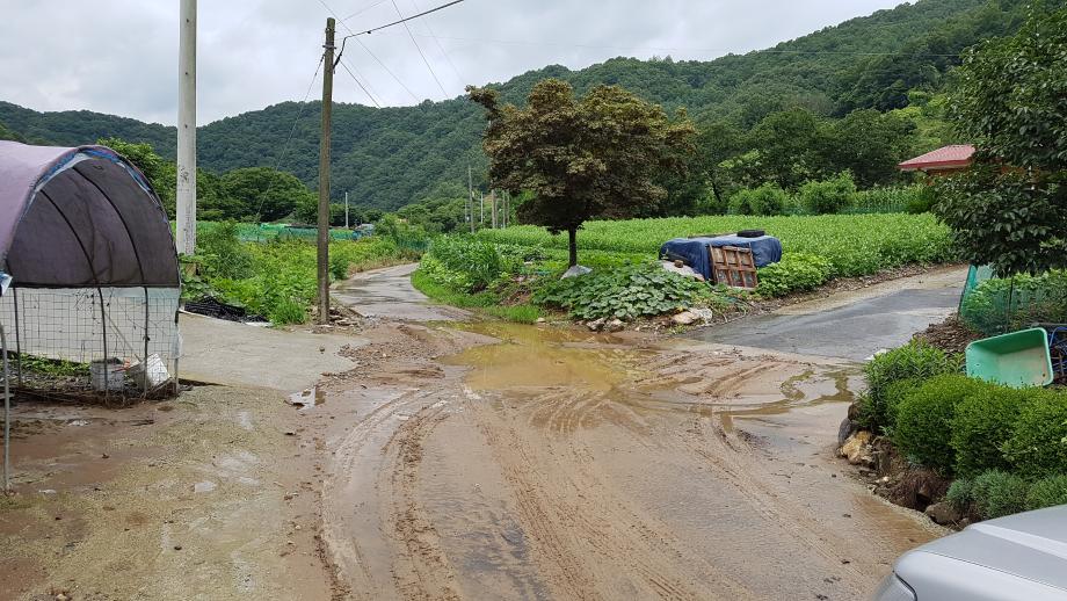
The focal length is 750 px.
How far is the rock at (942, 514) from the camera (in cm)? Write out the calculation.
Endpoints: (923, 513), (959, 513)
True size ~ 27.9 cm
Size in pixels = 959 - 923 = 36 px
Distance from the camera = focal length * true size / size in pixels = 750 * 27.9 / 36 = 581.2 cm
